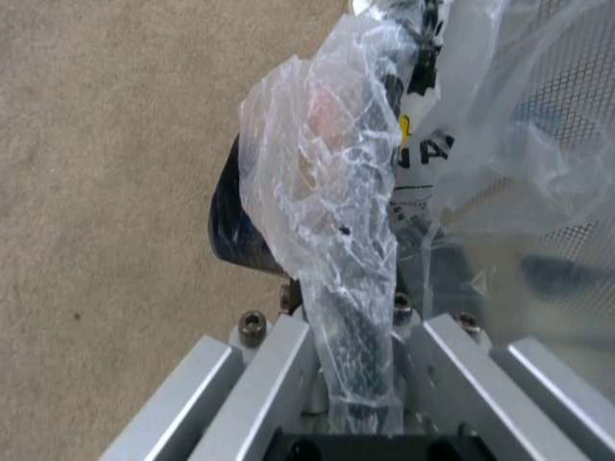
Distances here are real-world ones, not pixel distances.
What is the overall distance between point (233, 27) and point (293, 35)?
103 mm

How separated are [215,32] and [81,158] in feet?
0.838

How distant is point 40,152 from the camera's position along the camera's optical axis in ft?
1.419

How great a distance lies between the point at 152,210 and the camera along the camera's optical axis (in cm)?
44.6

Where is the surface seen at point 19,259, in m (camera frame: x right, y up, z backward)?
(-0.365, -0.026, -0.389)

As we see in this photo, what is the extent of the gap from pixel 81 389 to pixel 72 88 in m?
0.330

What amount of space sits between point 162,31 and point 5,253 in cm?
32.6

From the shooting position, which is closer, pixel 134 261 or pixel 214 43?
pixel 134 261

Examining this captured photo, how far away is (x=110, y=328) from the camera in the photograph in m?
0.393

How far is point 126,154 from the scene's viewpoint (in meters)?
0.456

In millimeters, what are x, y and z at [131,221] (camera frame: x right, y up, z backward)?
(-248, 11, -433)

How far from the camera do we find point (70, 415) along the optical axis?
363mm

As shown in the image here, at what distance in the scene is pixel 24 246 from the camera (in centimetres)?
39.3

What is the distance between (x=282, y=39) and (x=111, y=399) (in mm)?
479

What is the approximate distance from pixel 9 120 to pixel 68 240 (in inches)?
6.90

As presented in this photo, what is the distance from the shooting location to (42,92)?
1.500 feet

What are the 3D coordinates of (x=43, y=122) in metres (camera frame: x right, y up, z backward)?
(-0.383, 0.119, -0.445)

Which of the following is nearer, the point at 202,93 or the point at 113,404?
the point at 113,404

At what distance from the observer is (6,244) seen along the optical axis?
0.391 meters

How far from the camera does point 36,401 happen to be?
36.0cm

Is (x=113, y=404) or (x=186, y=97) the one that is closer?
(x=113, y=404)
